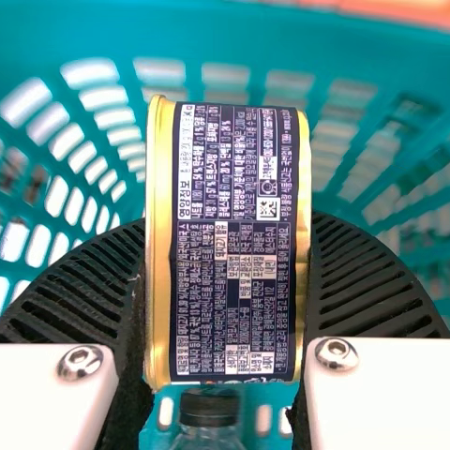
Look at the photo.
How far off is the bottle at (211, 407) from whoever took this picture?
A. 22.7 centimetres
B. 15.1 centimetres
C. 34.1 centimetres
A.
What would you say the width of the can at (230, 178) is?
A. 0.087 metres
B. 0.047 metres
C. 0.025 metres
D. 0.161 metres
B.
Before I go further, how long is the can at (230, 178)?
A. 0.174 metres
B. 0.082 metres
B.
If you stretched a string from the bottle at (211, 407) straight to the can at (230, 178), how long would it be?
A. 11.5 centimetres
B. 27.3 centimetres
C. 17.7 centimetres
C.
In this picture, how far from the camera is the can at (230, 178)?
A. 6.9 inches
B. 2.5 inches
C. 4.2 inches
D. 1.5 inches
C.
